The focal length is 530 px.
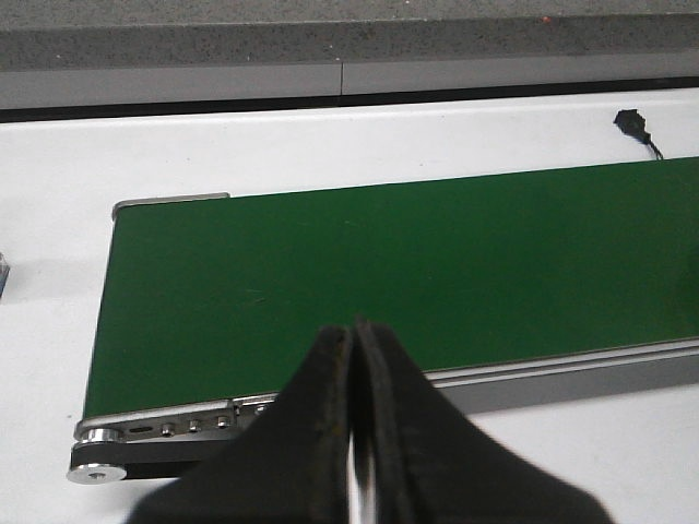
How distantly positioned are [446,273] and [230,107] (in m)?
0.316

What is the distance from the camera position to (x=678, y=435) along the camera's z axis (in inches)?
13.82

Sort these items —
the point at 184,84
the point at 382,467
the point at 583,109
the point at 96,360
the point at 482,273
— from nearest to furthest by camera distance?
the point at 382,467
the point at 96,360
the point at 482,273
the point at 184,84
the point at 583,109

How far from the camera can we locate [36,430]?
34.3 centimetres

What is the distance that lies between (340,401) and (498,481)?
28 millimetres

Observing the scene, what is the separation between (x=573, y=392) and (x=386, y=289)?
14.7cm

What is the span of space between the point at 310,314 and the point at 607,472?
20.9 centimetres

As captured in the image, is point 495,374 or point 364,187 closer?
point 495,374

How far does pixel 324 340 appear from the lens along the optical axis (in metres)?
0.106

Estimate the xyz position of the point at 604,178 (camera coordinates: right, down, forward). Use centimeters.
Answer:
(19.0, -4.5, 40.4)

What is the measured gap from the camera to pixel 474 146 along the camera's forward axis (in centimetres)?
52.7

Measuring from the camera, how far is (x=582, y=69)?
0.565 meters

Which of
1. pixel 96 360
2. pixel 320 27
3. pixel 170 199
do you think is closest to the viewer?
pixel 96 360

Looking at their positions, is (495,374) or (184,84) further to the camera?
(184,84)

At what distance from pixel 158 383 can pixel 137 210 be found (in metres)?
0.133

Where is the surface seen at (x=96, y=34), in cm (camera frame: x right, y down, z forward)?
(-22.0, -17.7, 46.9)

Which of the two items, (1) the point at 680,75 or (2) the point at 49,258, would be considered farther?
(1) the point at 680,75

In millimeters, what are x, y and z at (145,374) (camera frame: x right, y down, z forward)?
(-113, 76, 297)

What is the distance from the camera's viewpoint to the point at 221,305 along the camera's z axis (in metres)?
0.327

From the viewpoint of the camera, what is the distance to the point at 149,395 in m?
0.290

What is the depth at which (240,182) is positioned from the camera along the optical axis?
0.487 m

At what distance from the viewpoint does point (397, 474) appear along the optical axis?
0.215ft

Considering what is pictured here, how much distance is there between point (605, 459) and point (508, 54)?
1.224 ft
